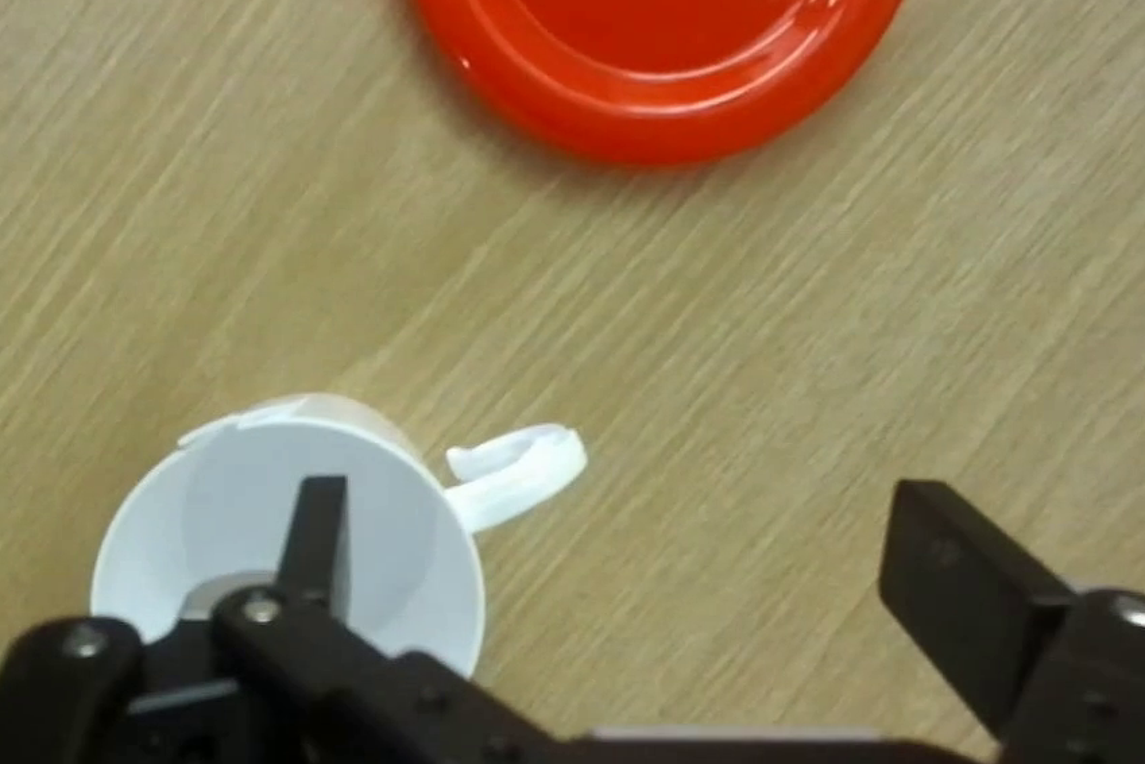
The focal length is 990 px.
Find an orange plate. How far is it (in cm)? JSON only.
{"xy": [658, 26], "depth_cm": 25.3}
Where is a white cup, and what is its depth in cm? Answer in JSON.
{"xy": [190, 548], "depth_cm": 18.2}
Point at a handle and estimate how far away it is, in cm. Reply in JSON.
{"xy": [526, 465], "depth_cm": 19.4}
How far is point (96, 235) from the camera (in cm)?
25.3
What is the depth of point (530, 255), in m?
0.26
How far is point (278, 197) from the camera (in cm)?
25.5
